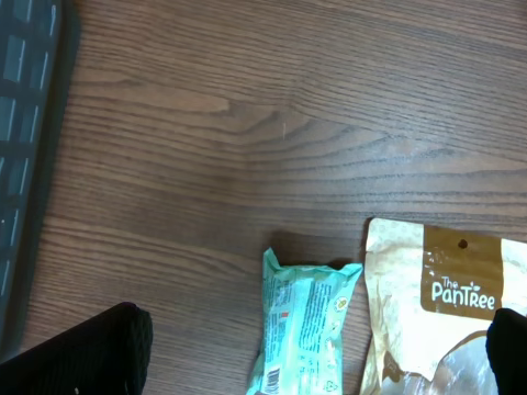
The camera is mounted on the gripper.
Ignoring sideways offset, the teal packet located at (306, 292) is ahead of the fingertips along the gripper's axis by 5.4 in.
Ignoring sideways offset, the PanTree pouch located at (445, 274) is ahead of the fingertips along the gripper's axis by 5.9 in.
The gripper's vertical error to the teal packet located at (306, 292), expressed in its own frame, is 4.3 in down.
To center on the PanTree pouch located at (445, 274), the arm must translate right.
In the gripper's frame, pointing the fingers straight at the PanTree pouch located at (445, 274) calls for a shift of 3.9 in right and 4.0 in down.
